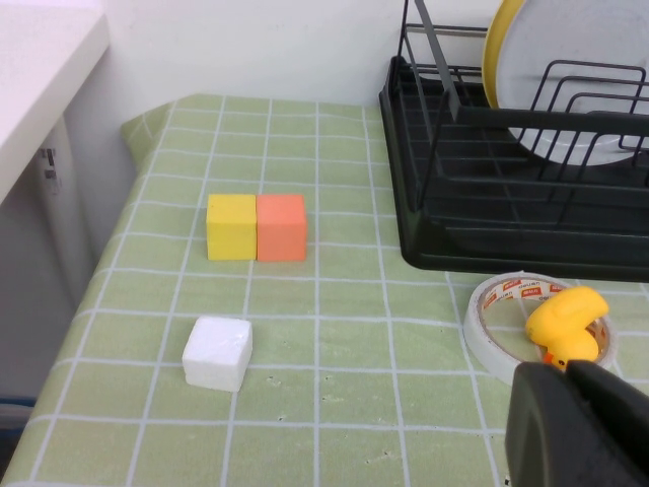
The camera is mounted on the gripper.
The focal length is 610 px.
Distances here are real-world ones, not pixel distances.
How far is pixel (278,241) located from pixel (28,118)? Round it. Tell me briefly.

Approximately 0.25 metres.

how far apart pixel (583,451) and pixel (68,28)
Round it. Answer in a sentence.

That's roughly 0.69 metres.

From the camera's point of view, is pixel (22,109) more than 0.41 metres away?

yes

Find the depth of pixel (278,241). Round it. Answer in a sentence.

The depth is 0.47 metres.

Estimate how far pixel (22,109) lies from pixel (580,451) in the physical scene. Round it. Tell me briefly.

0.54 metres or so.

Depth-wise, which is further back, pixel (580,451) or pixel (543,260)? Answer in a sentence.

It would be pixel (543,260).

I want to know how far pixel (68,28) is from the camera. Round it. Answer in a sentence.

Its depth is about 0.64 metres.

